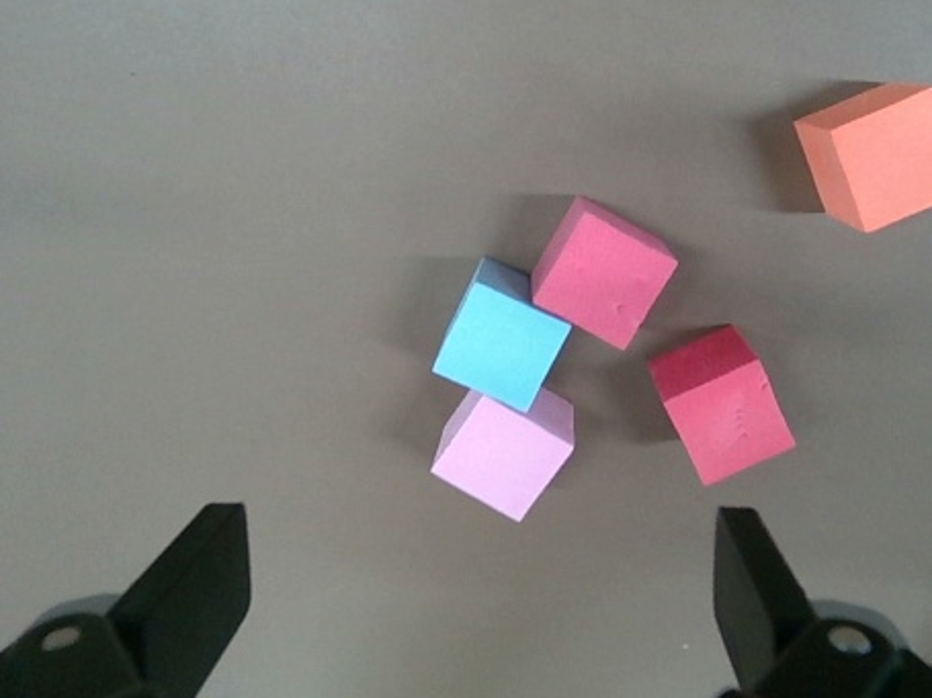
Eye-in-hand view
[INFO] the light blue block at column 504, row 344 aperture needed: 6.0 cm
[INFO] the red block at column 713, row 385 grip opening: 6.0 cm
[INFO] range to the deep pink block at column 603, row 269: 43.9 cm
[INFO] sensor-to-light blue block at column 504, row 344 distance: 44.7 cm
